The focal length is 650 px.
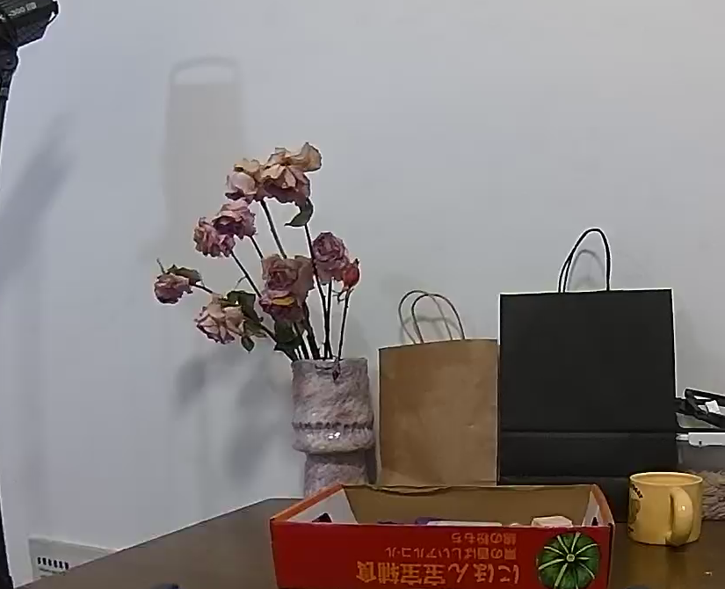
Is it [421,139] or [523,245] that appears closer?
[523,245]

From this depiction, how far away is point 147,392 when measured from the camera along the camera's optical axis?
1312 millimetres

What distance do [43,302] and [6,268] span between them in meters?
0.199

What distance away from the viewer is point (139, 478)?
130.1cm

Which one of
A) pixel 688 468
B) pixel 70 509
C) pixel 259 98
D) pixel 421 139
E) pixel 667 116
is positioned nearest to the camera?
pixel 688 468

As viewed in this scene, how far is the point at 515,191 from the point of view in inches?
41.47

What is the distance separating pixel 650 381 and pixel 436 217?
17.82 inches

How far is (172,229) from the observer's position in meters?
1.326

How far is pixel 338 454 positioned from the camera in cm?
100.4

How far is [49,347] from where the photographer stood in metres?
1.450

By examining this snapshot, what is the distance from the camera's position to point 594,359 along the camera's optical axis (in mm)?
867

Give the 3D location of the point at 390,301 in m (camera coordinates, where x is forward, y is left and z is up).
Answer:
(1.116, -0.047, -0.013)

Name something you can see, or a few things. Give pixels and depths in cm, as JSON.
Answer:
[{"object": "red cardboard tray", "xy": [444, 568], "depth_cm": 55.6}, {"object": "yellow mug", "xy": [665, 506], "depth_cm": 67.9}]

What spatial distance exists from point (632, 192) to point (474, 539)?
66.4cm

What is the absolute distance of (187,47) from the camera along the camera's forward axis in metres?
1.378

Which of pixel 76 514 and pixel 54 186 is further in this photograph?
pixel 54 186

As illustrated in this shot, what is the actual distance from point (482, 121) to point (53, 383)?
111.1cm

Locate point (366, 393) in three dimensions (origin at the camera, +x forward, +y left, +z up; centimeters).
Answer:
(104.2, -0.7, -15.8)
